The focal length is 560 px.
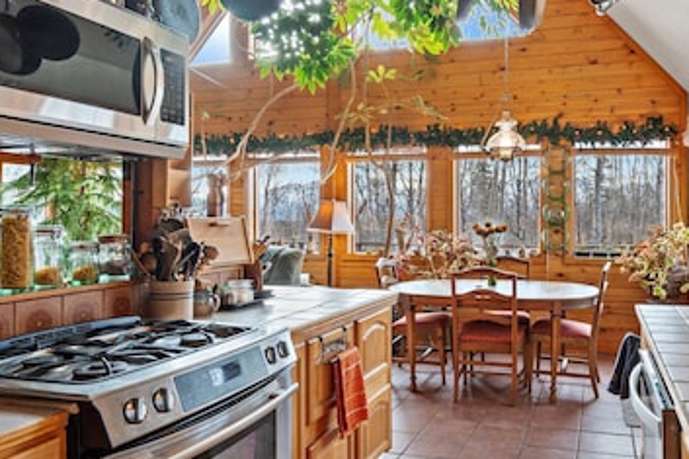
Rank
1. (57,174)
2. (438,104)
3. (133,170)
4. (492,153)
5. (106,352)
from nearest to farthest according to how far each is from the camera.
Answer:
(106,352) → (133,170) → (57,174) → (492,153) → (438,104)

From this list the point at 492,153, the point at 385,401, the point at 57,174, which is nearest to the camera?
the point at 385,401

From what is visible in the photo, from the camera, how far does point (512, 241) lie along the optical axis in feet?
17.8

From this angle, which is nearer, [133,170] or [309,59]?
[133,170]

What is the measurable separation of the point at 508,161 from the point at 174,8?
3.90 meters

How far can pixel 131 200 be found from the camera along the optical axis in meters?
2.29

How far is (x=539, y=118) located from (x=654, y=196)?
132 centimetres

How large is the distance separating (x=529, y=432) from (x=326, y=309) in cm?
161

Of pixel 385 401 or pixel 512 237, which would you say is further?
pixel 512 237

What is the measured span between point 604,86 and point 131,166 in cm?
429

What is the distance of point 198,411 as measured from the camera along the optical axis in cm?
146

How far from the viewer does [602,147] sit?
503 cm

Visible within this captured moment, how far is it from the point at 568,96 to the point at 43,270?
4.59m

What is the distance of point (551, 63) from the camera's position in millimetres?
5139

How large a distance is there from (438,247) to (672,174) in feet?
7.43

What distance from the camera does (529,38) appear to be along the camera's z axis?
5235 mm

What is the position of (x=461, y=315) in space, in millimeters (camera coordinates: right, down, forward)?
(830, 597, 3837)

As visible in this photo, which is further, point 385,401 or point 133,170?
point 385,401

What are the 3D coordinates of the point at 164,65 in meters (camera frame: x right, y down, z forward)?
(-0.57, -0.54, 1.99)

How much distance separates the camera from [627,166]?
4.98 metres

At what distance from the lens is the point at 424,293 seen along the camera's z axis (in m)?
3.91

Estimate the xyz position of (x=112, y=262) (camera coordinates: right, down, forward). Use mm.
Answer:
(-784, 114, 2136)

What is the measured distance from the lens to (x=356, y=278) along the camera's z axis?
607cm
